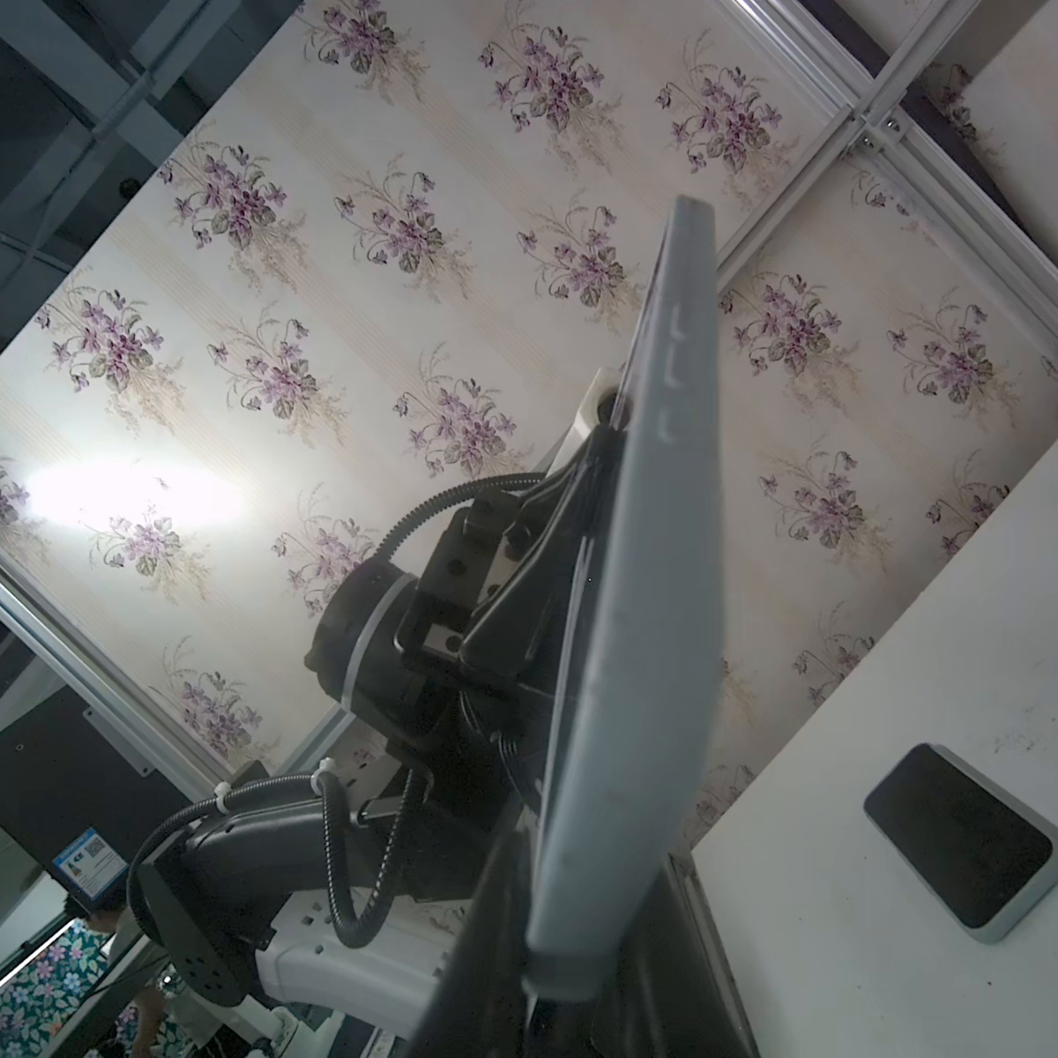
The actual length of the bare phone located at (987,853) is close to 13 centimetres.
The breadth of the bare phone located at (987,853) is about 8 centimetres.
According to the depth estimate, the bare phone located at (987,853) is 37 centimetres from the camera.
